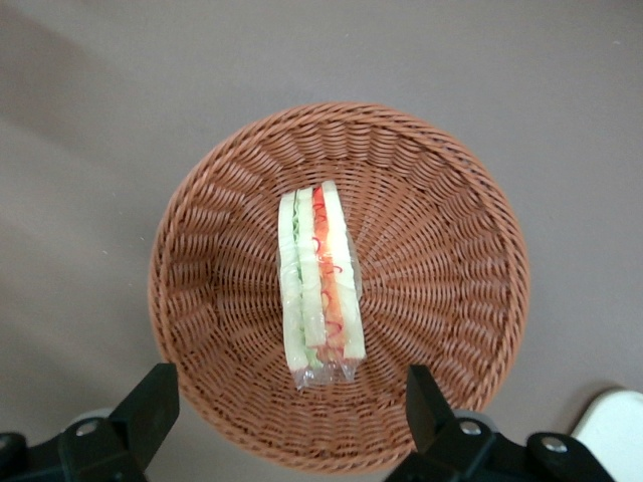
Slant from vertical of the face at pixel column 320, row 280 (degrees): 51
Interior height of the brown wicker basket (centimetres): 4.6
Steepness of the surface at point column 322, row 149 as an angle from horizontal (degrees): 54
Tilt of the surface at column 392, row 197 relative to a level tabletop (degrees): 6
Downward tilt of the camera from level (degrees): 85
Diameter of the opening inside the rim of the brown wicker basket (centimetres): 27.5
